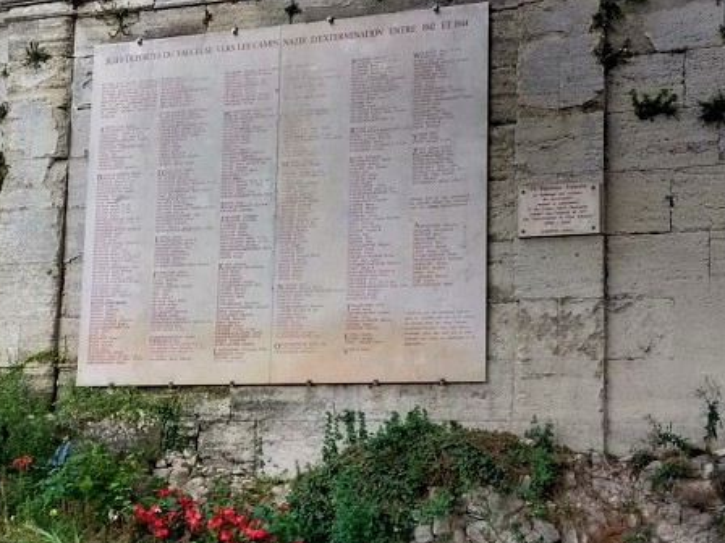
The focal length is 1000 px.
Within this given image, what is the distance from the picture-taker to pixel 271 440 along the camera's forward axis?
5930 millimetres

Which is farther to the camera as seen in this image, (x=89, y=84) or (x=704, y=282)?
(x=89, y=84)

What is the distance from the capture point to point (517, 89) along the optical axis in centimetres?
584

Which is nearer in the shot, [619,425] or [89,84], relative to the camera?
[619,425]

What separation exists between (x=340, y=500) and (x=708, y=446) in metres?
1.91

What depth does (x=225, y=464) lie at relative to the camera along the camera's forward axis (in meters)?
5.95

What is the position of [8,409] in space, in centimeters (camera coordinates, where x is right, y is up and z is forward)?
(-210, -82, 595)

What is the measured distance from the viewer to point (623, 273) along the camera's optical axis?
5478 mm

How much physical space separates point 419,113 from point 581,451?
2179 mm

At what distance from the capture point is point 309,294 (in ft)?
19.7

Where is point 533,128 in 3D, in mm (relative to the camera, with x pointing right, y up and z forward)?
(972, 812, 5735)

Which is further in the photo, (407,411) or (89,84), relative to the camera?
(89,84)

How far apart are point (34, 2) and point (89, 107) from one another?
92 cm

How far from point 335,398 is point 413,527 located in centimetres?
112

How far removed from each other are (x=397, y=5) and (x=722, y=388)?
2.96m

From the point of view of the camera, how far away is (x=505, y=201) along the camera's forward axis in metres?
5.75

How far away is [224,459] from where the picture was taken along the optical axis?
5.97m

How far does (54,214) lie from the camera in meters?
6.64

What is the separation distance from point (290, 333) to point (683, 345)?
2248 millimetres

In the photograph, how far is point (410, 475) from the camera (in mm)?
5122

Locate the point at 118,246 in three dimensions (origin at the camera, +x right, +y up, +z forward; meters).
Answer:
(-1.56, 0.16, 6.44)
